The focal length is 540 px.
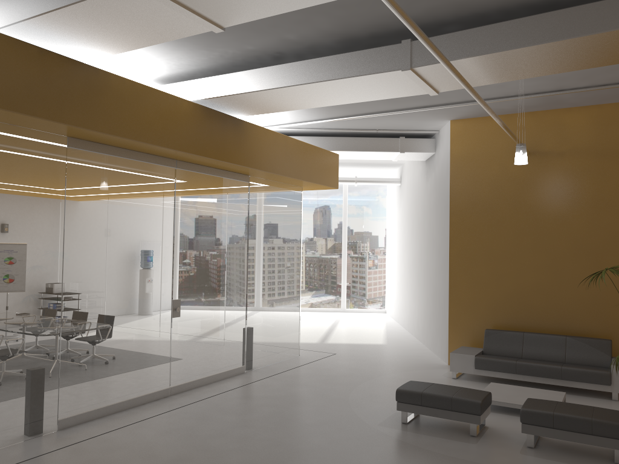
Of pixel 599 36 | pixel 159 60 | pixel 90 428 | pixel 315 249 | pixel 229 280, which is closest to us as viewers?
pixel 599 36

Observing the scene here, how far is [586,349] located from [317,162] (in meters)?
5.46

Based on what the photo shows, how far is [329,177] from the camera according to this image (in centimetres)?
1042

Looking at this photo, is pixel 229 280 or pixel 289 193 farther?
pixel 289 193

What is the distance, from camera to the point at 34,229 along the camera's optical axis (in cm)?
570

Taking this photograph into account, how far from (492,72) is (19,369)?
5.94 metres

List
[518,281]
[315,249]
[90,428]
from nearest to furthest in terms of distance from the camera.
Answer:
1. [90,428]
2. [518,281]
3. [315,249]

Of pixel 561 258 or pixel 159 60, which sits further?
pixel 561 258

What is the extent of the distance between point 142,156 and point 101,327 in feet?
7.30

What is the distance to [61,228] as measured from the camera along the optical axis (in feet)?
19.6

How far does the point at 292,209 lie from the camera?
10.2 m

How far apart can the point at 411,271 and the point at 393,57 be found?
8288mm

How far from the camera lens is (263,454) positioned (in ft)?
17.6

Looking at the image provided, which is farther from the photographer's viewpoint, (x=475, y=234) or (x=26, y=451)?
(x=475, y=234)

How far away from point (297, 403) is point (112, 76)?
4.67m

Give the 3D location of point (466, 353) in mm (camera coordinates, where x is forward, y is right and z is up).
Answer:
(8731, 2565, -1974)

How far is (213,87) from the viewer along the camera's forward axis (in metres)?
7.11

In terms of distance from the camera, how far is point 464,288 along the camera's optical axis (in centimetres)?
968

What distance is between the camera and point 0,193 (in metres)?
5.39

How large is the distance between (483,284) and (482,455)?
4490 mm

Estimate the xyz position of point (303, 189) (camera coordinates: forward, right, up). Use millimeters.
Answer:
(10910, -117, 867)

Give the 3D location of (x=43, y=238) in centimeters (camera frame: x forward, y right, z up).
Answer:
(579, -287, -7)

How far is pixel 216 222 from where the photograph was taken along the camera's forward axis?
8.27 meters
